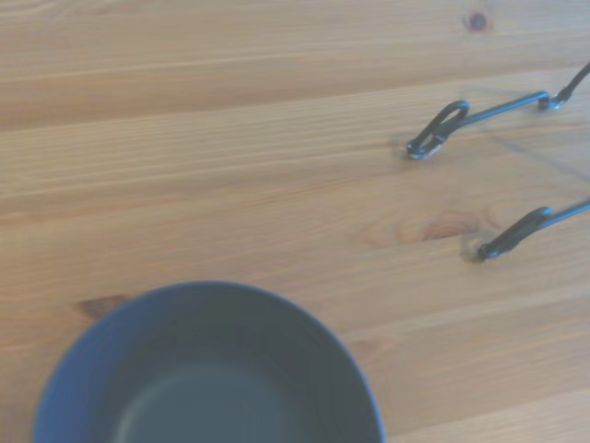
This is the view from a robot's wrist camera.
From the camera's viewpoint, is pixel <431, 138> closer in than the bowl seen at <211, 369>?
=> no
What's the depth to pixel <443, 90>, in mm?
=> Approximately 361 millimeters.
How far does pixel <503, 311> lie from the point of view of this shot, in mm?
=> That's 296 millimeters.
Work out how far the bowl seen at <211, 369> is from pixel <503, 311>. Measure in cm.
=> ~15 centimeters
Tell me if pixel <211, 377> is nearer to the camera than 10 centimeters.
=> no
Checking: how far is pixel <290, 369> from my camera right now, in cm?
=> Looks like 25 centimeters.
